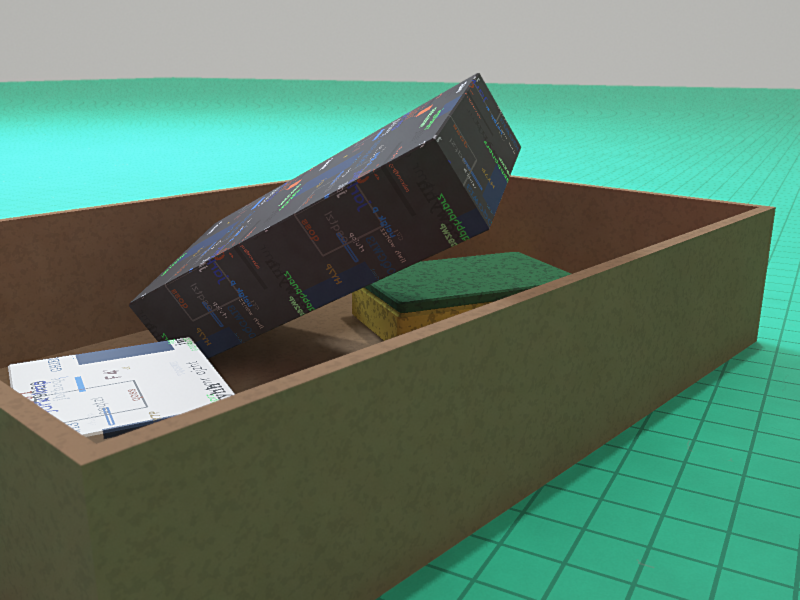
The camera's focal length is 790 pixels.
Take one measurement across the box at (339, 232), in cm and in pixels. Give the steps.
True size ≈ 19.5 cm
Endpoints: (156, 338), (513, 133)
Size in pixels = √((513 - 156)² + (338 - 133)²) = 412 px
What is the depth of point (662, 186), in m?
0.968
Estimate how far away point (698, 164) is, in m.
1.169
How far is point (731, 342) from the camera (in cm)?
40.9
